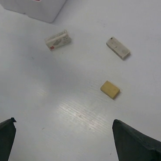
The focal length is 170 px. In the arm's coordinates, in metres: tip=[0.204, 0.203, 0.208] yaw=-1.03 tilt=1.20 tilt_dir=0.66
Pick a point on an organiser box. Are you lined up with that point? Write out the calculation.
Organiser box: at (36, 9)
Spot straight below the gripper: (97, 142)
Offset right in the image ≈ -0.125 m
Offset up in the image ≈ 0.307 m
Image right, in the arm's axes = (cos(yaw), sin(yaw)) = (cos(-1.03), sin(-1.03)) = (0.515, -0.857)
Image up, in the arm's axes = (-sin(yaw), cos(yaw)) = (0.857, 0.515)
Move = offset right * image right + offset up * image up = -0.125 * (0.515, -0.857) + 0.307 * (0.857, 0.515) = (0.199, 0.265) m
Target = tip + move = (0.204, 0.203) + (0.199, 0.265) = (0.403, 0.468) m
Distance to move = sqrt(0.199^2 + 0.265^2) = 0.331 m
Lined up (within 0.02 m)? 0.331 >= 0.02, so no
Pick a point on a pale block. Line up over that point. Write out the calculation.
Pale block: at (58, 41)
Spot straight below the gripper: (97, 142)
Offset right in the image ≈ -0.075 m
Offset up in the image ≈ 0.222 m
Image right, in the arm's axes = (cos(yaw), sin(yaw)) = (cos(-1.03), sin(-1.03)) = (0.515, -0.857)
Image up, in the arm's axes = (-sin(yaw), cos(yaw)) = (0.857, 0.515)
Move = offset right * image right + offset up * image up = -0.075 * (0.515, -0.857) + 0.222 * (0.857, 0.515) = (0.152, 0.179) m
Target = tip + move = (0.204, 0.203) + (0.152, 0.179) = (0.356, 0.382) m
Distance to move = sqrt(0.152^2 + 0.179^2) = 0.235 m
Lined up already (within 0.02 m)? 0.235 >= 0.02, so no
